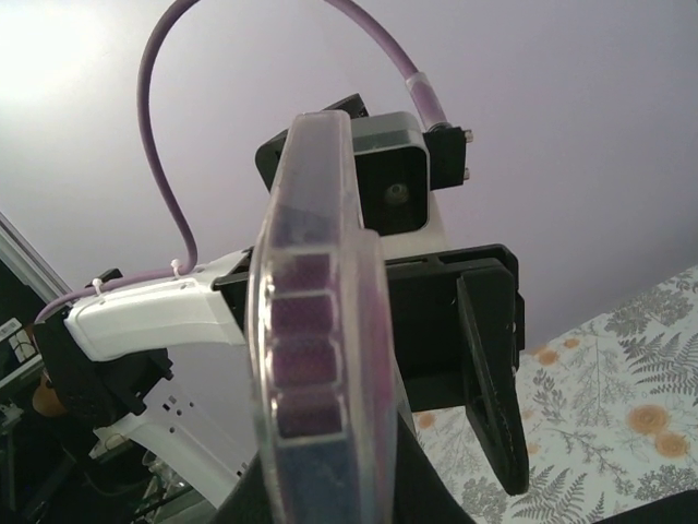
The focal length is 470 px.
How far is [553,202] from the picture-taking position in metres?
0.704

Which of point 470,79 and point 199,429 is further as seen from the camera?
point 470,79

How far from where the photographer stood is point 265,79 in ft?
2.073

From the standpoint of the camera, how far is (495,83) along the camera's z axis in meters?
0.650

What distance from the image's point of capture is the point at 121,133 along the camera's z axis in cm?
65.6

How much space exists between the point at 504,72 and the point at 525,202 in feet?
0.613

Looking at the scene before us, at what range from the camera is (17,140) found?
66.1cm

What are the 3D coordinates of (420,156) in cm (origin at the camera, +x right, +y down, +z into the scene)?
(2.4, -3.6, 16.2)

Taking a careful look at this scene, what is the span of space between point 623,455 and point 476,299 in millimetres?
452

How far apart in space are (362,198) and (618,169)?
651 millimetres

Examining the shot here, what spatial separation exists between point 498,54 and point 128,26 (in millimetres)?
496

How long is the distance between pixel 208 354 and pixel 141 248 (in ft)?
0.706

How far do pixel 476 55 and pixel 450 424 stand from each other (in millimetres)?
522

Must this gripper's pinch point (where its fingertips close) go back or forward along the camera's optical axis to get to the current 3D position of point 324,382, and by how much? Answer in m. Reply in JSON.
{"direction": "back", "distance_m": 0.038}

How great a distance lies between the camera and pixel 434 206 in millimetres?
187

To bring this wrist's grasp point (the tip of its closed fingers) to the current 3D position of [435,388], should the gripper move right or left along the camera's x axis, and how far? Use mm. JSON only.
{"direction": "right", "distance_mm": 40}

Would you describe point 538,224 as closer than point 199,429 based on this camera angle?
No

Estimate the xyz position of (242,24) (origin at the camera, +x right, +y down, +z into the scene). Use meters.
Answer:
(-0.139, -0.311, 0.609)

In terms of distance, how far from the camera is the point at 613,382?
1.924 feet

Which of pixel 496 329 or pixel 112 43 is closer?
pixel 496 329

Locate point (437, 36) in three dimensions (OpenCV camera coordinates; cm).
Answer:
(11.9, -30.1, 63.1)

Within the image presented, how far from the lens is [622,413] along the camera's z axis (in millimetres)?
546

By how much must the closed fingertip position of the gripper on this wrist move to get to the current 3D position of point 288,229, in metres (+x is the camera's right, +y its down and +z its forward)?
(-0.008, -0.039, -0.029)

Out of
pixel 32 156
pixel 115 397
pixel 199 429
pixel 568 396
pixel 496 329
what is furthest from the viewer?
pixel 32 156

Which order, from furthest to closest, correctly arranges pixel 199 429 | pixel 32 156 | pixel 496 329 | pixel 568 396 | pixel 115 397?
pixel 32 156 > pixel 568 396 > pixel 199 429 > pixel 115 397 > pixel 496 329

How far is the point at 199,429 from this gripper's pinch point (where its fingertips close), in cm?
43.2

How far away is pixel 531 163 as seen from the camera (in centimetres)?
68.6
